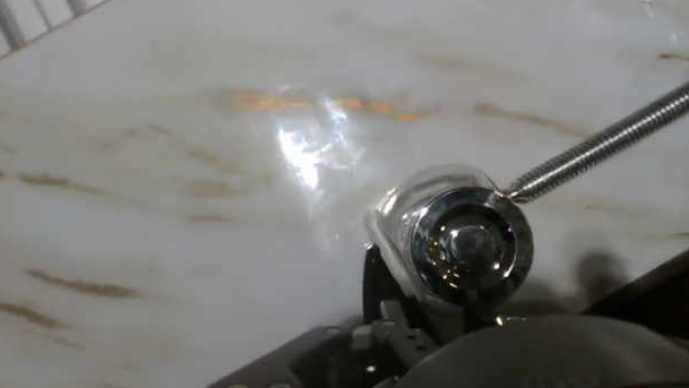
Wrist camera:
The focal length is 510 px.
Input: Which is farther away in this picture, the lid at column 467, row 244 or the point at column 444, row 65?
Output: point at column 444, row 65
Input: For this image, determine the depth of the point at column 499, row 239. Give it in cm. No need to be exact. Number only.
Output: 22
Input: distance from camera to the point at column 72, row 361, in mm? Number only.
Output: 307
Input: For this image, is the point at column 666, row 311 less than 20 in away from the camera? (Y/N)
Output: Y
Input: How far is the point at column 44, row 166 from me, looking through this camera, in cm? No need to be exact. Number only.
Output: 31
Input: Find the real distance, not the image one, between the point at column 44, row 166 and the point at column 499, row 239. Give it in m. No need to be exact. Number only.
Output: 0.27
